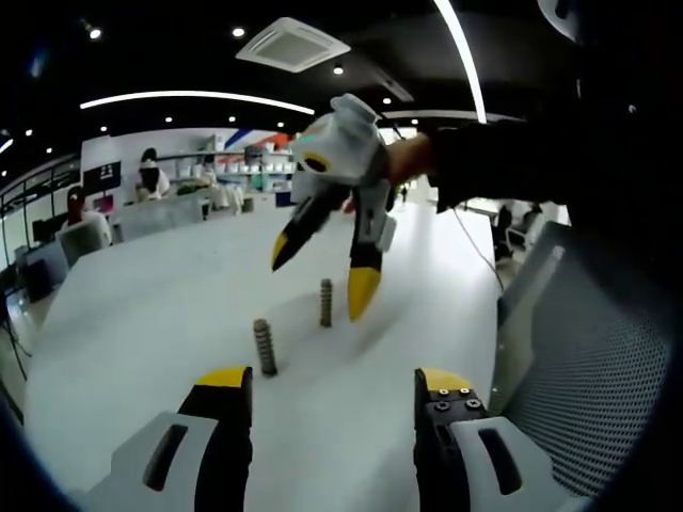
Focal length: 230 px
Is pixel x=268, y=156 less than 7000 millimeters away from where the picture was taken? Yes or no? yes
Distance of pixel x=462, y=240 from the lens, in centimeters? Its depth is about 71 centimeters.
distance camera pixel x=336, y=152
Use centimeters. It's roughly 18 centimeters from the lens.
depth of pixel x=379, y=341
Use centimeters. 24 centimeters or so.
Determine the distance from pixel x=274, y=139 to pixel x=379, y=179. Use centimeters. I get 534 centimeters.
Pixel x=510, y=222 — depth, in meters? Around 2.63 meters.
